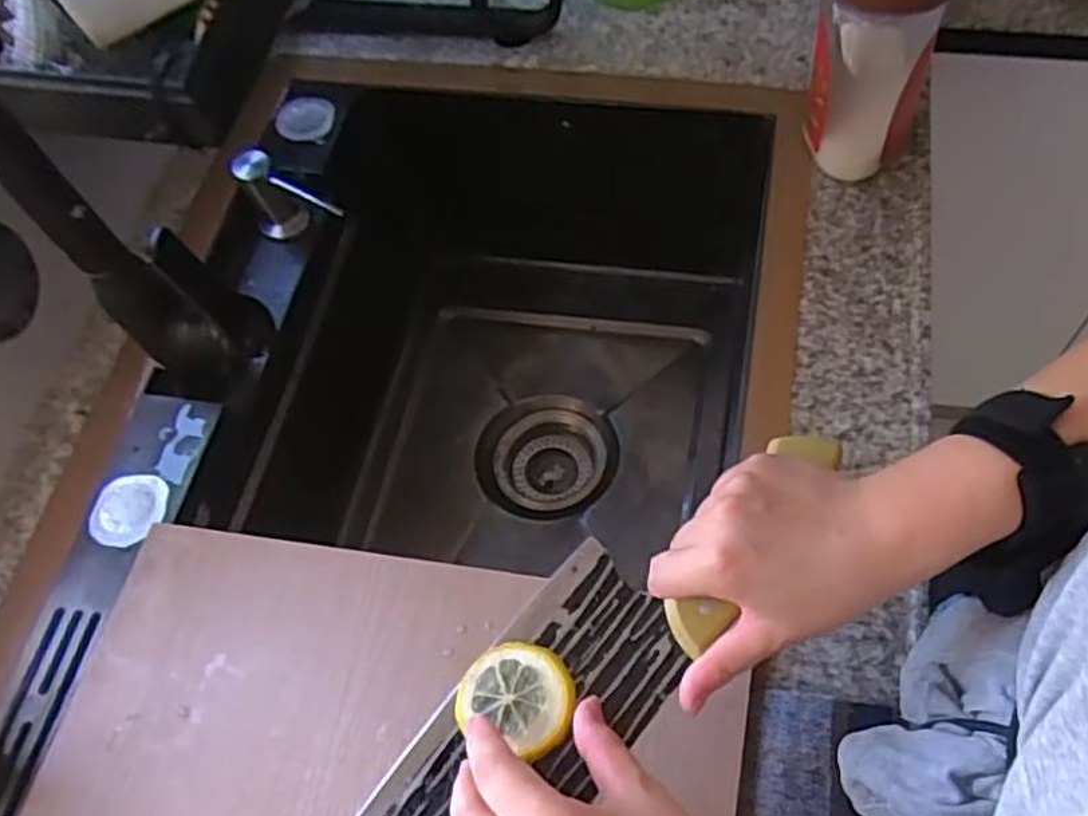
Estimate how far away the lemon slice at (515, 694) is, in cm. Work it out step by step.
Opposite edges: (462, 676), (571, 729)
True size ≈ 5.4 cm
Size in the image = √((571 − 462)² + (729 − 676)²) = 121 px
Focal length ≈ 820 px
Distance from the camera = focal length × true size / size in the image = 820 × 5.4 / 121 = 36.6 cm
